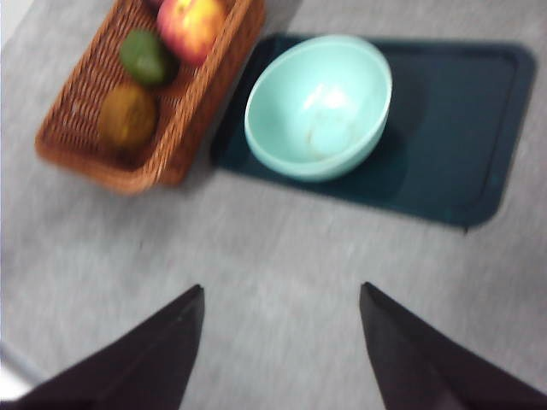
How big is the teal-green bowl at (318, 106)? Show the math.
Actual size ≈ 12.7 cm
Edge pixels: (301, 179), (333, 36)
Size in pixels = √((333 − 301)² + (179 − 36)²) = 147 px
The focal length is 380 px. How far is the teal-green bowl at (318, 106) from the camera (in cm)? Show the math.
Distance = focal length × actual size / size in pixels = 380 × 12.7 / 147 = 32.8 cm
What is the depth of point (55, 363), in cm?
38.2
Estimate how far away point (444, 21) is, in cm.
35.8
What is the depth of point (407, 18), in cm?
37.5
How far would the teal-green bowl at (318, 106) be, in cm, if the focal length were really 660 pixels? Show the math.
Distance = focal length × actual size / size in pixels = 660 × 12.7 / 147 = 57.0 cm
